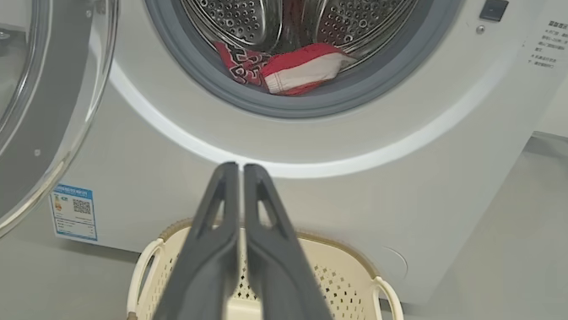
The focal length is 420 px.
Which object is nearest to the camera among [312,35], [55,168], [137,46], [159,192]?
[55,168]

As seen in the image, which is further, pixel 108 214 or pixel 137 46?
pixel 108 214

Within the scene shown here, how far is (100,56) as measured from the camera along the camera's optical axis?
260mm

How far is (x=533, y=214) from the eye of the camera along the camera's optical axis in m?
0.933

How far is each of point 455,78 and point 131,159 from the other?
36.3 centimetres

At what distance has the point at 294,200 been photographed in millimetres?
500

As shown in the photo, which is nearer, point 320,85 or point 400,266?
point 320,85

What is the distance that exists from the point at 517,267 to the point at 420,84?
514mm

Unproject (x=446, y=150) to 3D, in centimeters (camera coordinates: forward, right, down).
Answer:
(45.7, 16.8, -1.0)

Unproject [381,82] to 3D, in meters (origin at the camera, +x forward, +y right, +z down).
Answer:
(0.429, 0.099, -0.079)

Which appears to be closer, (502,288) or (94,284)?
(94,284)

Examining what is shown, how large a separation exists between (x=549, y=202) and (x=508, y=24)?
72.9cm

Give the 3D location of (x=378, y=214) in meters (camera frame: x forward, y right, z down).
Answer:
(0.513, 0.108, 0.065)

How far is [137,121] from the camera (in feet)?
1.438

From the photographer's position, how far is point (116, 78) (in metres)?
0.415

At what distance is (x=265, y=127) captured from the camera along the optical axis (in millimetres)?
466

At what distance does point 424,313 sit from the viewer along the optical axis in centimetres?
65.5

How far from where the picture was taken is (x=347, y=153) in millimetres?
479

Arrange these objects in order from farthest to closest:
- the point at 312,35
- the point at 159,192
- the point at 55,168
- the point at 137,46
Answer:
the point at 312,35, the point at 159,192, the point at 137,46, the point at 55,168

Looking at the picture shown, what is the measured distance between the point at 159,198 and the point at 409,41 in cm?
33.8

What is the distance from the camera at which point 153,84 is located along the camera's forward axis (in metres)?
0.432

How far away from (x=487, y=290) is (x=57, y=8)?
2.417ft

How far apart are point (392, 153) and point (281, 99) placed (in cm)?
13.4
